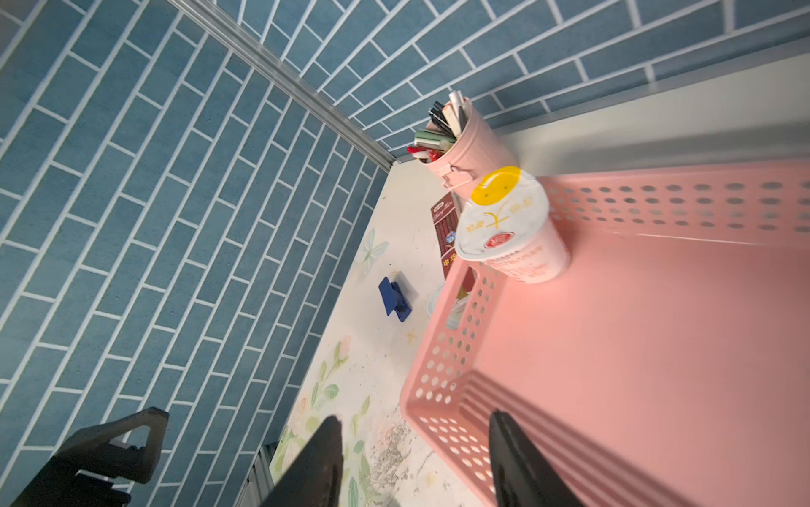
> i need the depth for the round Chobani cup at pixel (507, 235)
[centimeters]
25.7 cm
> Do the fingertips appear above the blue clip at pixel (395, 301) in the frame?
No
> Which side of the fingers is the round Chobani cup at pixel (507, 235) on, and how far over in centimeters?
Right: 8.7 cm
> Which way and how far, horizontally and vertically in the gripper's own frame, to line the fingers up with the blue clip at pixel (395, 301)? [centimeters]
Left: 2.6 cm and down: 17.3 cm
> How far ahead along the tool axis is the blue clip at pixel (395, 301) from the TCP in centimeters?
32.5 cm
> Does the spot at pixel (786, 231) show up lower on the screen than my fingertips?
No
